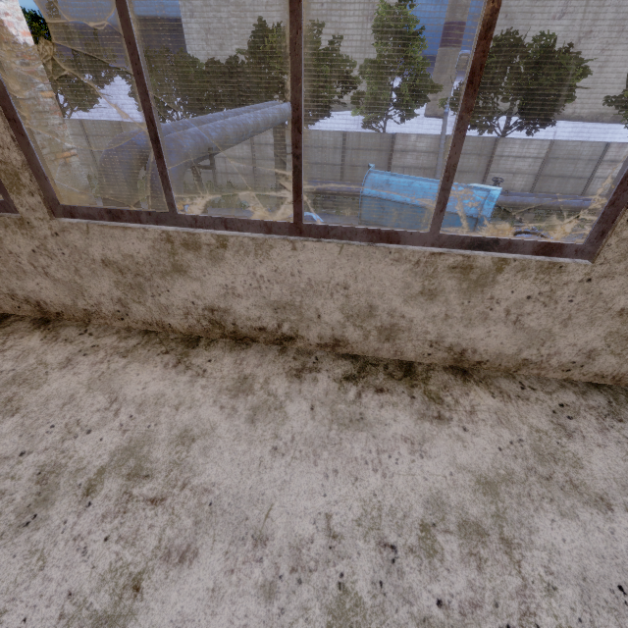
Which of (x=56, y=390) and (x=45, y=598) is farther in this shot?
(x=56, y=390)

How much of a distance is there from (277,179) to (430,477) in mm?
16276

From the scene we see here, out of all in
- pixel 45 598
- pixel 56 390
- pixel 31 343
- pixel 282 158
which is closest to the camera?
pixel 45 598

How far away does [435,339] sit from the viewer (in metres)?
1.99

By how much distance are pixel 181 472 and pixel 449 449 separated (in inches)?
52.8

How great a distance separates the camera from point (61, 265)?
82.0 inches

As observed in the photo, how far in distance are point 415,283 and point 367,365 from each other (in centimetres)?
64

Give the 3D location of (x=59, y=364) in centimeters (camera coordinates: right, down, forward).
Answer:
(-165, 33, 204)

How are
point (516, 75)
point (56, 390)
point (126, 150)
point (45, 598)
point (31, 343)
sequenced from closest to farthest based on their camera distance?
point (45, 598), point (56, 390), point (31, 343), point (126, 150), point (516, 75)

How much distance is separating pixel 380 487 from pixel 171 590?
913 millimetres

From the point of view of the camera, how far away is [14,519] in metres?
1.33

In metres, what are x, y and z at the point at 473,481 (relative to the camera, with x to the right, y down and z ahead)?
(0.76, 0.80, 1.49)

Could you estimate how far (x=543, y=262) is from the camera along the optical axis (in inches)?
63.0

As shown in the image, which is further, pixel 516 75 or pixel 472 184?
pixel 516 75

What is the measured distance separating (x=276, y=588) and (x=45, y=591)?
2.76 ft

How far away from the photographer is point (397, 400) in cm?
186

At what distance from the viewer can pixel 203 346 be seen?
2195 mm

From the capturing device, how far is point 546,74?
58.9 ft

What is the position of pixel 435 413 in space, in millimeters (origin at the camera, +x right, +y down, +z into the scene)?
(692, 569, 1794)

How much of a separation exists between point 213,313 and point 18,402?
1179mm

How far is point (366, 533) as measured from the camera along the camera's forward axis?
1.31m

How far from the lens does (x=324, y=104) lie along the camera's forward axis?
843 inches

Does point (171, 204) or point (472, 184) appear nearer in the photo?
point (171, 204)
